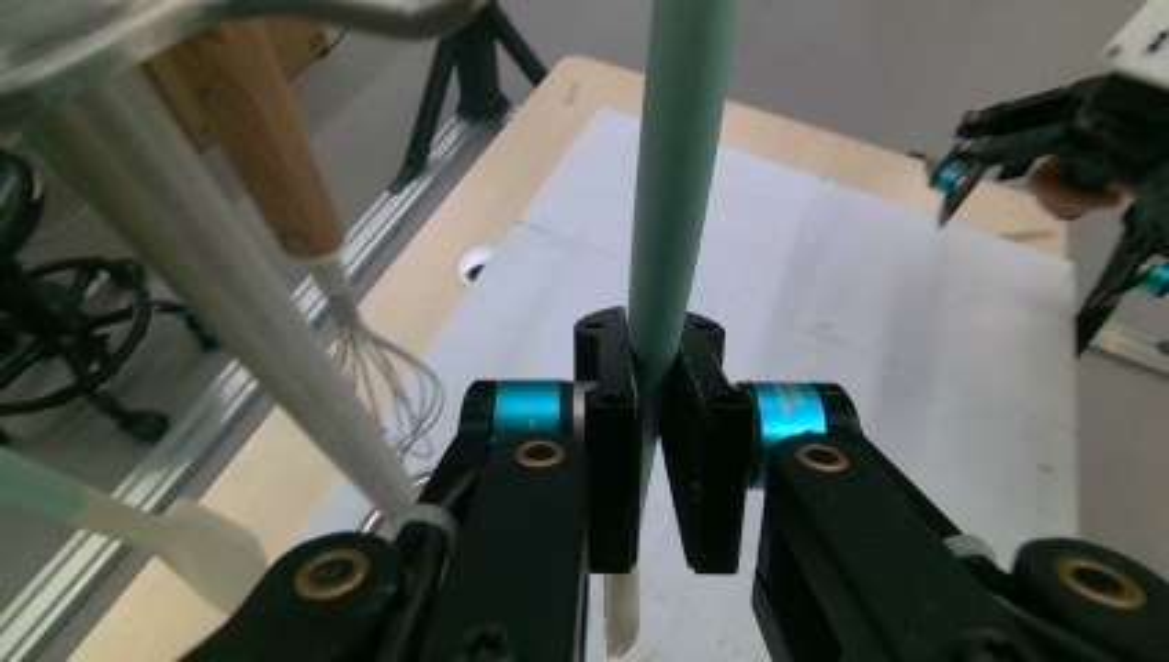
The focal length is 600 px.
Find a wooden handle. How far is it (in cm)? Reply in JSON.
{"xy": [230, 64], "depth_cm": 14.1}
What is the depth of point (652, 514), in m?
0.426
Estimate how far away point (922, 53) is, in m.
1.811
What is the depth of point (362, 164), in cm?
149.2
